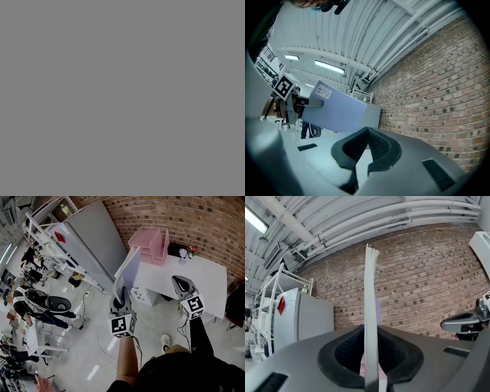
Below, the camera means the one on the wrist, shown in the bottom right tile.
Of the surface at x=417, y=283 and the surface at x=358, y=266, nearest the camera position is the surface at x=417, y=283.
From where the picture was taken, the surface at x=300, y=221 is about 96.3cm away.
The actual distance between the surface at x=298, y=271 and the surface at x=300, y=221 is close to 125.6cm.
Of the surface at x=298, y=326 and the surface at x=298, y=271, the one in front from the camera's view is the surface at x=298, y=326.
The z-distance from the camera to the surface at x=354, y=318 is 101.6cm.
